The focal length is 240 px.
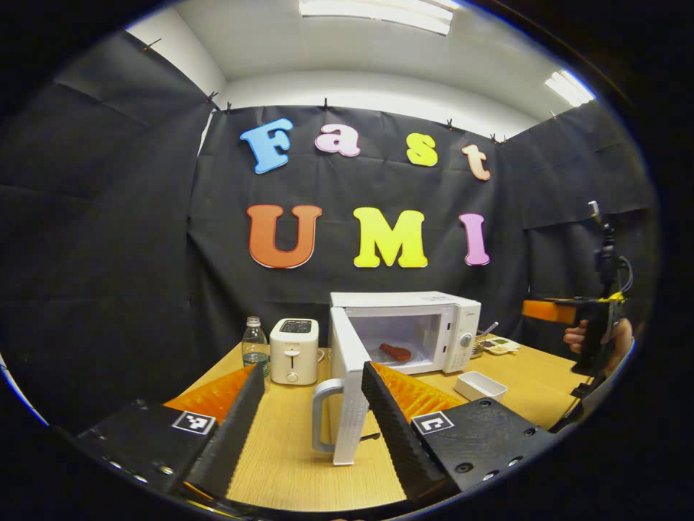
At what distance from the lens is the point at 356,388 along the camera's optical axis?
197mm

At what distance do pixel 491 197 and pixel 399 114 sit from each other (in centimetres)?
73.3

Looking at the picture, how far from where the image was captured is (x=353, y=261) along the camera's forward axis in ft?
3.10

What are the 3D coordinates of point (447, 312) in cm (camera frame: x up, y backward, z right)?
(-14.7, -53.9, 25.9)

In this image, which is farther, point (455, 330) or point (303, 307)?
point (303, 307)

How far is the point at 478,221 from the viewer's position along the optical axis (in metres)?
1.05

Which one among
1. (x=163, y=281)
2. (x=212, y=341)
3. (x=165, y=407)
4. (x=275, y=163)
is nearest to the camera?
(x=165, y=407)

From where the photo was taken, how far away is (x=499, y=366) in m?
0.55

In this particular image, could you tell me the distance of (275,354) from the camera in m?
0.48

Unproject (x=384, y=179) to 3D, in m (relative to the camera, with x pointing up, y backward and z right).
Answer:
(0.426, -1.014, 0.185)

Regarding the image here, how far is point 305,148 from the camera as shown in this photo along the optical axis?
958 millimetres

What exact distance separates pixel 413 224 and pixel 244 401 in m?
1.03

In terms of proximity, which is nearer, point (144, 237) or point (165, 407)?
point (165, 407)

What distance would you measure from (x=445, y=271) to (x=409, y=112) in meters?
1.07

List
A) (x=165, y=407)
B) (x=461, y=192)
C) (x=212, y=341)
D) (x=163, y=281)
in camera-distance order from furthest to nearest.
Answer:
1. (x=461, y=192)
2. (x=212, y=341)
3. (x=163, y=281)
4. (x=165, y=407)

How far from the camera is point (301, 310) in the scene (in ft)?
2.88

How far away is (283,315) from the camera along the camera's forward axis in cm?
85.9

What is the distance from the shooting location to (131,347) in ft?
1.49

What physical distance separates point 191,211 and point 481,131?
1813mm

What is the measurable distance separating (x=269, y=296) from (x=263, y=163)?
2.184 ft

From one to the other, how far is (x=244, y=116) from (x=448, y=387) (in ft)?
4.99

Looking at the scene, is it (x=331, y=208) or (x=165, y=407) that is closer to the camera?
(x=165, y=407)

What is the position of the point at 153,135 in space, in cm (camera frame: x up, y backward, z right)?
(56.0, -51.7, -71.5)
